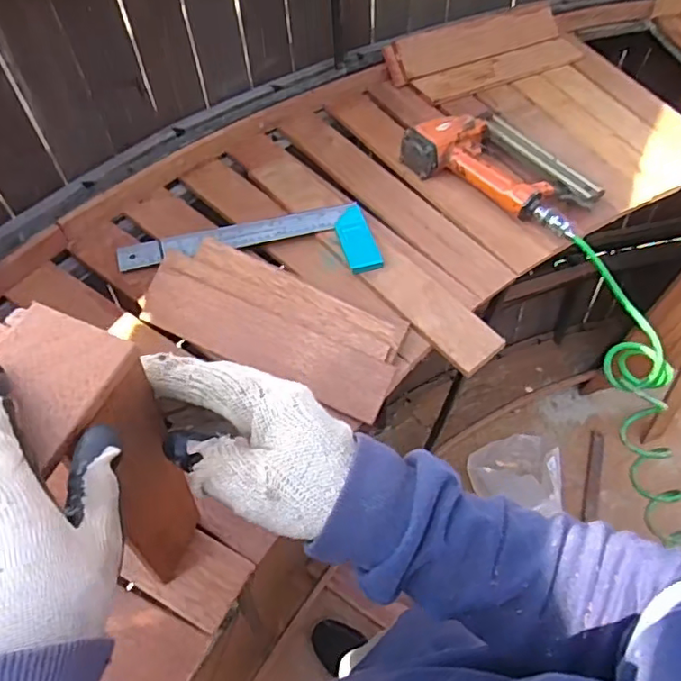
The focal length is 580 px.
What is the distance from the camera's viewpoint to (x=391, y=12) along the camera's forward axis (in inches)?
38.33

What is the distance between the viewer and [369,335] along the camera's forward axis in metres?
0.62

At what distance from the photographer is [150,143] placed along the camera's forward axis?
2.615ft

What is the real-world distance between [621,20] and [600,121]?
1.436 ft

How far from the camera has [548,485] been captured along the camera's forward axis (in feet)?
4.38

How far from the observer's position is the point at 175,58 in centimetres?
78.5

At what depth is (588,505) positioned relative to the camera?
1.49m

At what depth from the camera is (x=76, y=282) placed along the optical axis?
68.7 centimetres

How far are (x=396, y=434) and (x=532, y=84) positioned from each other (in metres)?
0.88

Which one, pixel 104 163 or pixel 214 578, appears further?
pixel 104 163

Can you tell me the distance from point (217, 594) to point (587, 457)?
1.28 m

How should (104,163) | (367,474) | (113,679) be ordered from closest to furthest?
1. (367,474)
2. (113,679)
3. (104,163)

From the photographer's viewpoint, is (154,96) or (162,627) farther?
(154,96)

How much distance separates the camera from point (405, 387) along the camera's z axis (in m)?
1.61

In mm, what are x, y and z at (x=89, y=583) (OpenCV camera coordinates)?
(-96, 93, 224)

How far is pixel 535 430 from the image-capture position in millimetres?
1556

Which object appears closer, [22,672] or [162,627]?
[22,672]

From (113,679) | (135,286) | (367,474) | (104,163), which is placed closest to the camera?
(367,474)

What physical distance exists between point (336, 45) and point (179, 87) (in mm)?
258

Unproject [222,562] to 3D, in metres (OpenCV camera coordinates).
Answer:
(-0.105, 0.198, 0.524)

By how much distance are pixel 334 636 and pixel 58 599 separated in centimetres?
114.9

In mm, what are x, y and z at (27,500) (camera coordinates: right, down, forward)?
(-118, 60, 221)

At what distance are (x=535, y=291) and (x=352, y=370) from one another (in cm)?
113.3
